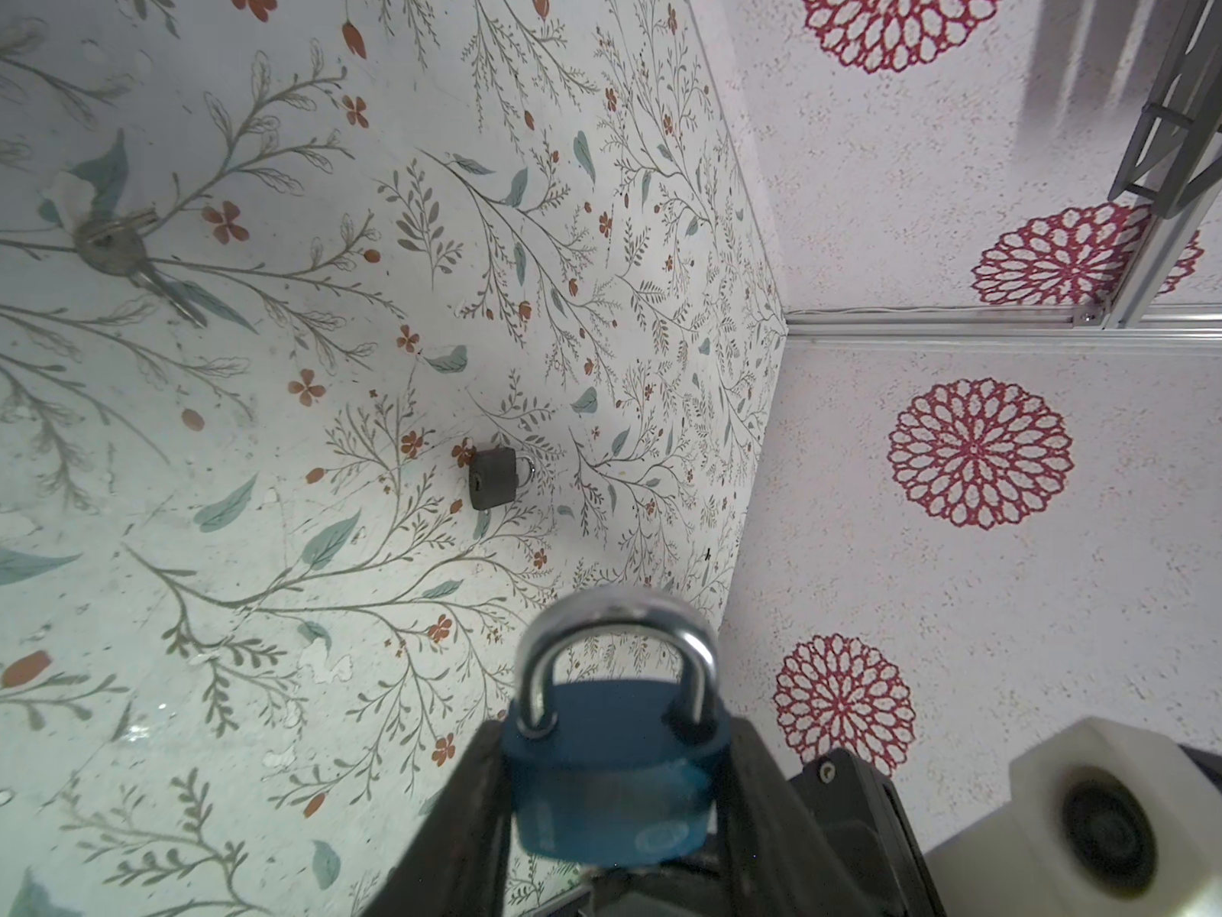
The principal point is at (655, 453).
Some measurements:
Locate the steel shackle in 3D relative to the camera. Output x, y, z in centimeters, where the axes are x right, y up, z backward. (0.2, -2.2, -7.5)
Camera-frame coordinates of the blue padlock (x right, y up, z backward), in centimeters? (0.0, -4.4, -8.1)
